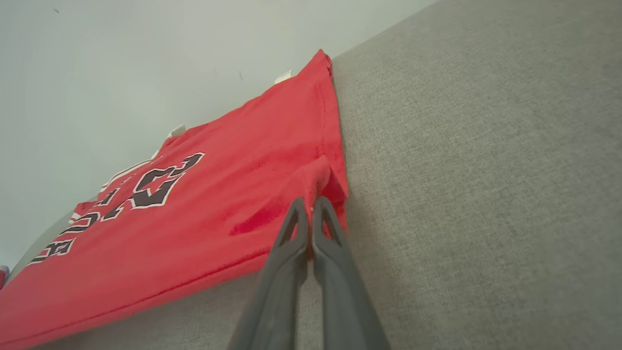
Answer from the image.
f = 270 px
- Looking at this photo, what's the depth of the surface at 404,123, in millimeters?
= 190
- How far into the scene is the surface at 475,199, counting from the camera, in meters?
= 0.130
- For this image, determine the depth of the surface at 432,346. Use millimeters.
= 100
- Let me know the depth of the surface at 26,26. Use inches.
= 18.6
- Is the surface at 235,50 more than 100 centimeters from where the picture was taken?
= no
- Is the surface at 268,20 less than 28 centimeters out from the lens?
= no
